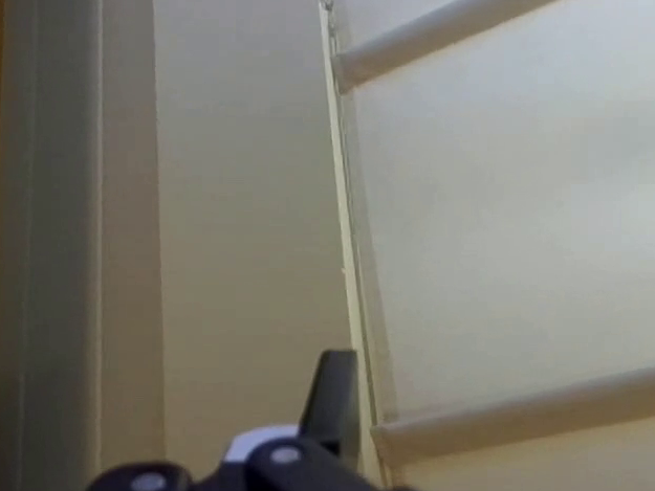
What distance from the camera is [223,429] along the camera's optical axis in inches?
18.44

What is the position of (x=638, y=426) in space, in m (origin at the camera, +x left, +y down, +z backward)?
(-0.142, 0.083, -0.334)

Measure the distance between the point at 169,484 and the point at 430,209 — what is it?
1.115 feet

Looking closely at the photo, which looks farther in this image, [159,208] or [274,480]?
[159,208]

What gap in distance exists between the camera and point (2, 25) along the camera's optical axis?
0.60m

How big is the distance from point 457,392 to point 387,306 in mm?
67

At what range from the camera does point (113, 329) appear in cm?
56.4

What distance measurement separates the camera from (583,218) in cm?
37.8

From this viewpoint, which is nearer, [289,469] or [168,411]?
[289,469]

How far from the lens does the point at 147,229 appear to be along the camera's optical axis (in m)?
0.56

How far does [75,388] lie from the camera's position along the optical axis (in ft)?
1.89

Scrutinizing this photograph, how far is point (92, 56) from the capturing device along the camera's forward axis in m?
0.65

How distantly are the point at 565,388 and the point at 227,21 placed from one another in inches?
13.95

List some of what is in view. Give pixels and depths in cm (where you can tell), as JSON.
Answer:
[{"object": "thin cord", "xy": [325, 2]}, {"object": "shade", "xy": [641, 193], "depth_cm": 36.3}]

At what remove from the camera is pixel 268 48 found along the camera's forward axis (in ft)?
1.74

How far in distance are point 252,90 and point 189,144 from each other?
0.06 meters

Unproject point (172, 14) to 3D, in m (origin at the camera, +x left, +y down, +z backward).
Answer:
(0.112, -0.169, -0.592)
